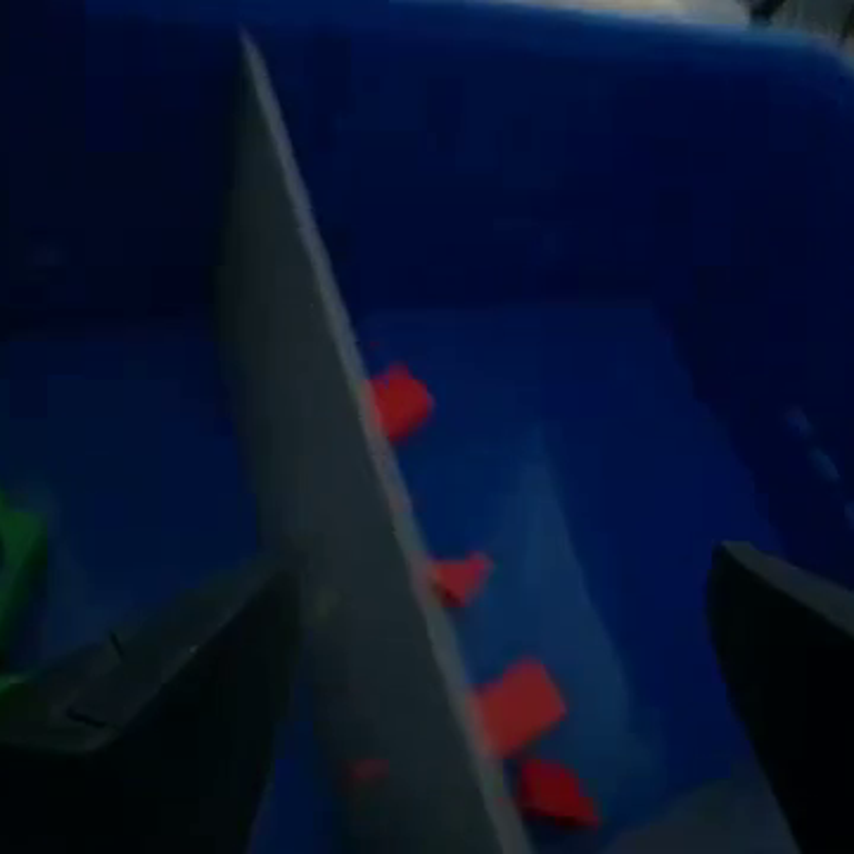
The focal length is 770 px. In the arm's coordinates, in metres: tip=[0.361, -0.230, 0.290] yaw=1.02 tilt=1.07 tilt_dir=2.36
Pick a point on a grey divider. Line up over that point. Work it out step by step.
Grey divider: pixel (321, 508)
Where the gripper would land: (218, 848)
Offset right in the picture ≈ 0.002 m
Offset up in the picture ≈ 0.088 m
Picture right, in the arm's axes = (cos(yaw), sin(yaw)) = (cos(1.02), sin(1.02)) = (0.523, 0.852)
Picture up, in the arm's axes = (-sin(yaw), cos(yaw)) = (-0.852, 0.523)
Move = offset right × picture right + offset up × picture up = 0.002 × (0.523, 0.852) + 0.088 × (-0.852, 0.523) = (-0.074, 0.048) m
New position = tip + move = (0.361, -0.230) + (-0.074, 0.048) = (0.287, -0.182) m
Distance to move = √((-0.074)² + 0.048²) = 0.088 m
Lined up to begin with (within 0.02 m)? 0.088 ≥ 0.02, so no
